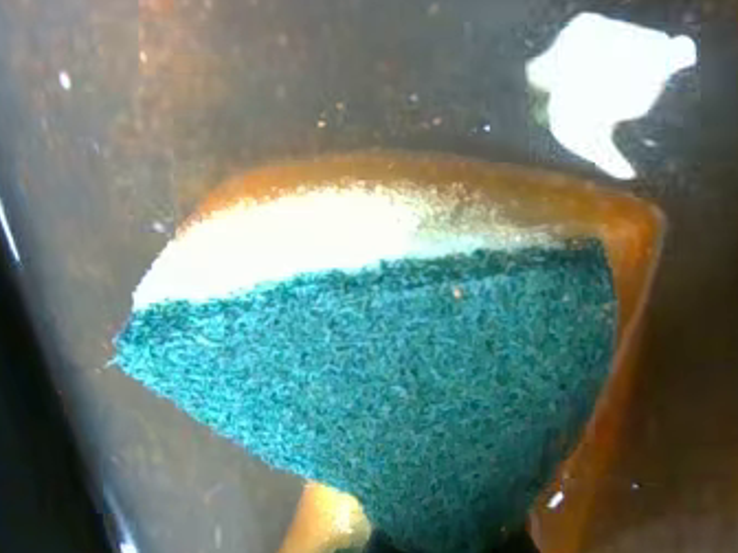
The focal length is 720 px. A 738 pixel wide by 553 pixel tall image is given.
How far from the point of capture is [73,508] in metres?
0.135

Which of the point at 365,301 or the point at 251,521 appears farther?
the point at 251,521

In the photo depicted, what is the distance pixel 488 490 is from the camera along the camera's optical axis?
0.077m

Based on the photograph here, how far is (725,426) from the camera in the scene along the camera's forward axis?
0.082m

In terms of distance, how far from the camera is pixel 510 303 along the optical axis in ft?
0.244

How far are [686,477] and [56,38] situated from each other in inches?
4.06

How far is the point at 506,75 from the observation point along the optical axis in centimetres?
7.8

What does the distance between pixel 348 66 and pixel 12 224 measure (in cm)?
6.6

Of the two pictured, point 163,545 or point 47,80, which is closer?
point 47,80

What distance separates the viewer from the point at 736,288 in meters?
0.075

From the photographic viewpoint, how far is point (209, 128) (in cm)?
9.8

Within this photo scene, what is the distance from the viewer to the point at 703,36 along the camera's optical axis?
0.220 ft

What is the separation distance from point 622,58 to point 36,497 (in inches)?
4.69

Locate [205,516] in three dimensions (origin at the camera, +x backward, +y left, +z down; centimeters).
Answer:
(-12.8, 2.8, 4.2)

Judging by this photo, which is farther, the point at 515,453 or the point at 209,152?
the point at 209,152

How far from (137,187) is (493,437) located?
0.207 feet

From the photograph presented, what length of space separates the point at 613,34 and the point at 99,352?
93mm

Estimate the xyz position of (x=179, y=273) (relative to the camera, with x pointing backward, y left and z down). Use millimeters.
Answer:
(-90, 23, 0)

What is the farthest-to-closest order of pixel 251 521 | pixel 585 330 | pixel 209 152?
pixel 251 521
pixel 209 152
pixel 585 330

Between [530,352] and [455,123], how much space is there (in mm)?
28

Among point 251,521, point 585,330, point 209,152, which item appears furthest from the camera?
point 251,521

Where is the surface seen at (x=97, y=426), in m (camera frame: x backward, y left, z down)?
(-0.130, 0.047, 0.026)

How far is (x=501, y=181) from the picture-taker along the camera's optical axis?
8.3cm
